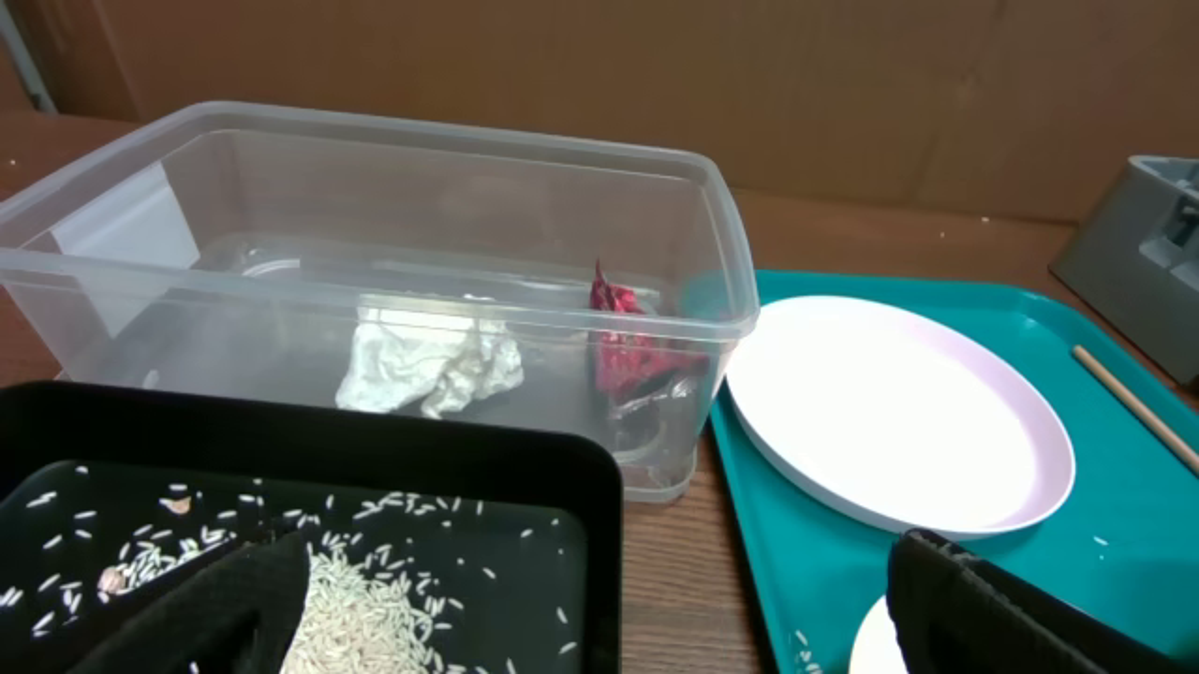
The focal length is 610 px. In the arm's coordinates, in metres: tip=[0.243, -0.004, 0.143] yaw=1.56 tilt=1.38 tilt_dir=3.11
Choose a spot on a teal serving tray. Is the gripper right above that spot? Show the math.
Teal serving tray: pixel (1110, 555)
Going straight down, the gripper lands: below the image
Gap right in the image ≈ 0.268 m
Gap up in the image ≈ 0.117 m
Image right, in the arm's axes = (cos(yaw), sin(yaw)) = (cos(1.56), sin(1.56)) = (0.011, 1.000)
Image up, in the arm's axes = (-sin(yaw), cos(yaw)) = (-1.000, 0.011)
Move = gap right * image right + gap up * image up = 0.268 * (0.011, 1.000) + 0.117 * (-1.000, 0.011) = (-0.114, 0.269) m
New position = tip + move = (0.243, -0.004) + (-0.114, 0.269) = (0.129, 0.265) m
Length of the move = sqrt((-0.114)^2 + 0.269^2) = 0.292 m
Lined up (within 0.02 m)? 0.292 >= 0.02, so no
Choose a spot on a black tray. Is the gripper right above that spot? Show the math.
Black tray: pixel (147, 439)
Going straight down, the gripper lands: below the image
Gap right in the image ≈ -0.186 m
Gap up in the image ≈ 0.129 m
Image right, in the arm's axes = (cos(yaw), sin(yaw)) = (cos(1.56), sin(1.56)) = (0.011, 1.000)
Image up, in the arm's axes = (-sin(yaw), cos(yaw)) = (-1.000, 0.011)
Move = gap right * image right + gap up * image up = -0.186 * (0.011, 1.000) + 0.129 * (-1.000, 0.011) = (-0.131, -0.185) m
New position = tip + move = (0.243, -0.004) + (-0.131, -0.185) = (0.112, -0.189) m
Length of the move = sqrt((-0.131)^2 + (-0.185)^2) = 0.227 m
Lined up (within 0.02 m)? 0.227 >= 0.02, so no
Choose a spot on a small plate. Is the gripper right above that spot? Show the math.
Small plate: pixel (888, 412)
Going straight down, the gripper lands: below the image
Gap right in the image ≈ 0.186 m
Gap up in the image ≈ 0.202 m
Image right, in the arm's axes = (cos(yaw), sin(yaw)) = (cos(1.56), sin(1.56)) = (0.011, 1.000)
Image up, in the arm's axes = (-sin(yaw), cos(yaw)) = (-1.000, 0.011)
Move = gap right * image right + gap up * image up = 0.186 * (0.011, 1.000) + 0.202 * (-1.000, 0.011) = (-0.200, 0.188) m
New position = tip + move = (0.243, -0.004) + (-0.200, 0.188) = (0.043, 0.184) m
Length of the move = sqrt((-0.200)^2 + 0.188^2) = 0.274 m
Lined up (within 0.02 m)? 0.274 >= 0.02, so no
